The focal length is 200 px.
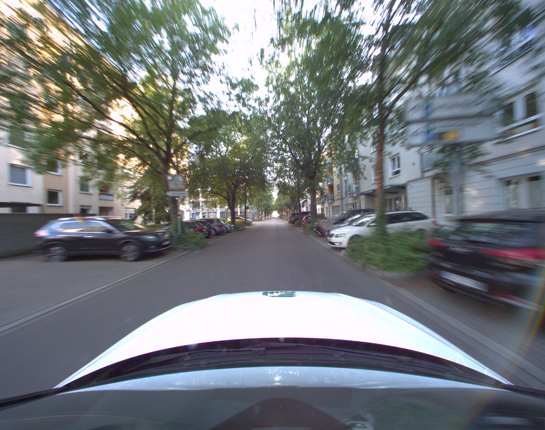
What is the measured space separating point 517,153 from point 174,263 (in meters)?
13.2

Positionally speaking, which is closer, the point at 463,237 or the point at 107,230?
the point at 463,237

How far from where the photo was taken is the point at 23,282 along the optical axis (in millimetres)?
5248

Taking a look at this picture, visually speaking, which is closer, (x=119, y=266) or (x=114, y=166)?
(x=119, y=266)

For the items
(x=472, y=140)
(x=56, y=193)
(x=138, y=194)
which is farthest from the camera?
(x=138, y=194)

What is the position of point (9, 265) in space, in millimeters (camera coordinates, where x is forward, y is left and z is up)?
(7072, 9241, -1763)

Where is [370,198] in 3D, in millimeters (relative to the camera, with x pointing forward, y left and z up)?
(20365, -9425, 1512)

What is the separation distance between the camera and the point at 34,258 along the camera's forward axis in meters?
8.08

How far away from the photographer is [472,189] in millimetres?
9423

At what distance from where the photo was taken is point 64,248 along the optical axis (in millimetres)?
7661

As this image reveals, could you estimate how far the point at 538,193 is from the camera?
284 inches

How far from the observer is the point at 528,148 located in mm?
7220

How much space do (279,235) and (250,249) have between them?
6566 millimetres

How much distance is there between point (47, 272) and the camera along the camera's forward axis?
6247mm

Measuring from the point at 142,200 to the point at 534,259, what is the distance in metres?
29.1

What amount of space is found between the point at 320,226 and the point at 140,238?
10.1m

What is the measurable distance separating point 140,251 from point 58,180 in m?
18.5

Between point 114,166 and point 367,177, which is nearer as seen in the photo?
point 114,166

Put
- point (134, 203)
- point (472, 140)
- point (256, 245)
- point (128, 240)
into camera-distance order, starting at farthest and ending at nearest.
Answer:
1. point (134, 203)
2. point (256, 245)
3. point (128, 240)
4. point (472, 140)

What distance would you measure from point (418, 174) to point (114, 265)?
53.6 ft

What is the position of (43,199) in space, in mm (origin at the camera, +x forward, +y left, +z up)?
(16975, 19362, 1156)

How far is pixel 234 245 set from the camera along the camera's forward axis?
36.1 ft

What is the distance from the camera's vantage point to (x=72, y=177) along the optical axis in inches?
765
